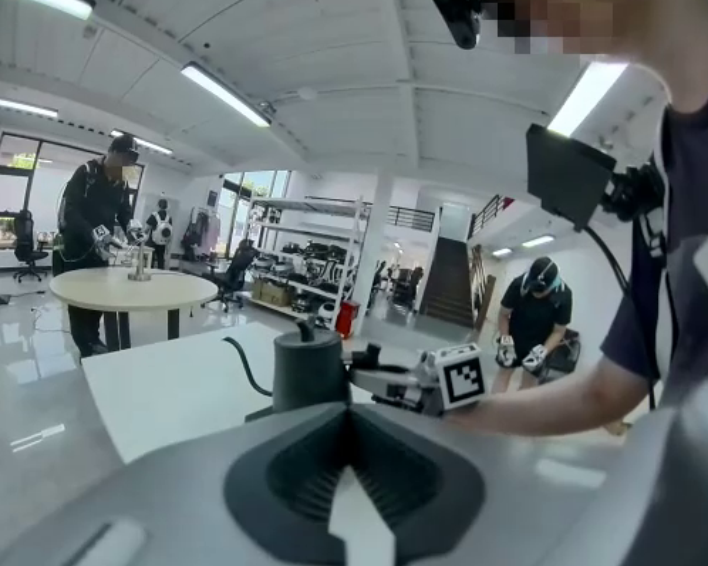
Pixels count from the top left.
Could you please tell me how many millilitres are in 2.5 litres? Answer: 2,500 millilitres
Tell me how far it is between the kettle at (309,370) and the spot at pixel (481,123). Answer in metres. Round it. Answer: 2.8
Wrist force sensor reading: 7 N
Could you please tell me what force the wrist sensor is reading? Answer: 7 N
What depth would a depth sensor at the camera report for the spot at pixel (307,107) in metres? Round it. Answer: 2.2
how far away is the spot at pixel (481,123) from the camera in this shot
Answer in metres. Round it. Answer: 1.8
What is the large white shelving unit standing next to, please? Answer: The shelving unit is next to a white pillar.
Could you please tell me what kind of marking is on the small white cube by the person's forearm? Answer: A black and white square fiducial marker
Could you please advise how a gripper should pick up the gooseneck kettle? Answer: Grip it firmly by the handle and keep it upright so that nothing spills from the spout.
